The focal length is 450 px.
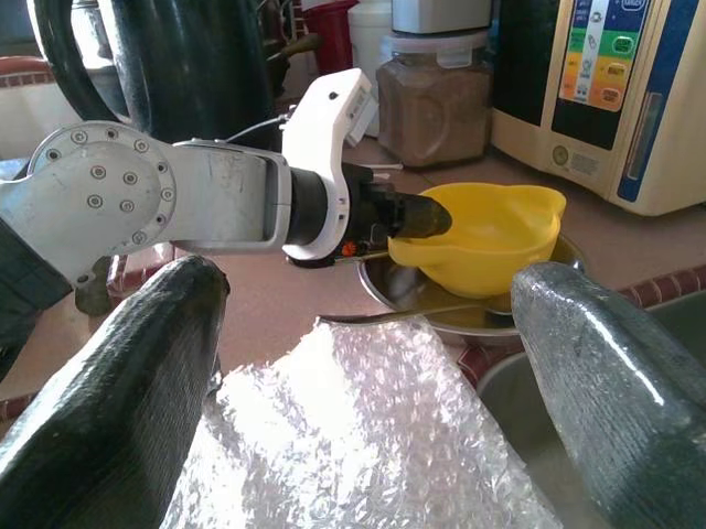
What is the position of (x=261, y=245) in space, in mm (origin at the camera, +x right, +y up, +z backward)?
(-50, 7, -243)

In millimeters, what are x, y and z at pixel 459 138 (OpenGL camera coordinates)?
(123, 139, -511)

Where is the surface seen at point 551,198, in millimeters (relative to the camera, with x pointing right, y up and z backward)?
(149, 44, -331)

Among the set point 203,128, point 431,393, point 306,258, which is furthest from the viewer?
point 203,128

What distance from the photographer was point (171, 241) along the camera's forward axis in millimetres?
225

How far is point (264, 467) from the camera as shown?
0.673 feet

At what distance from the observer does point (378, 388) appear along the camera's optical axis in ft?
0.739

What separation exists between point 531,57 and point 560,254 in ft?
0.692

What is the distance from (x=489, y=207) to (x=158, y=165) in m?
0.259

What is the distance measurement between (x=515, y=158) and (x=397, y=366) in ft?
1.170

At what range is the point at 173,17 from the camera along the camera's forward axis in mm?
401

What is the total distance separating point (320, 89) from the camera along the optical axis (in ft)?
0.923

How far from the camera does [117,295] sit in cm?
39.6

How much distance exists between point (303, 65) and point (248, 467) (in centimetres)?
62.6

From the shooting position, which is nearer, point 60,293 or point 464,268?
point 60,293

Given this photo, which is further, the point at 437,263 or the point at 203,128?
the point at 203,128

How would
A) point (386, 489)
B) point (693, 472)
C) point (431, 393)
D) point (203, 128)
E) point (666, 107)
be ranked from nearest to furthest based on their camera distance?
point (693, 472) → point (386, 489) → point (431, 393) → point (666, 107) → point (203, 128)

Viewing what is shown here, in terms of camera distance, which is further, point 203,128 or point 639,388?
point 203,128

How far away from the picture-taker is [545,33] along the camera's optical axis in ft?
1.355

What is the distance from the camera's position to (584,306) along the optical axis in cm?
7.2

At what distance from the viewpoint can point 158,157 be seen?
0.659 feet

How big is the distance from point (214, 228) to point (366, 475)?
0.453 feet

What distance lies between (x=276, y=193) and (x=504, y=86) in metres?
0.362
